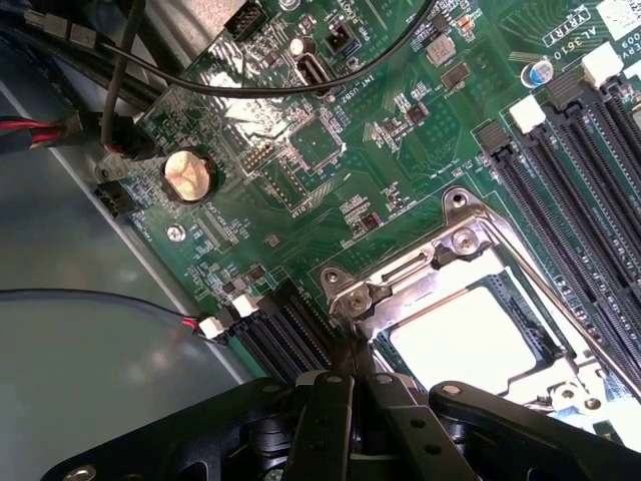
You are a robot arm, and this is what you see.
Where in the image can you see the coin battery?
(187, 174)
Give me the range from the camera to pixel (97, 404). A rough figure will do. Say it as you would aloud.
five inches
Point to the cpu.
(466, 337)
Which one's further back, pixel (210, 279) or pixel (530, 309)?
pixel (210, 279)
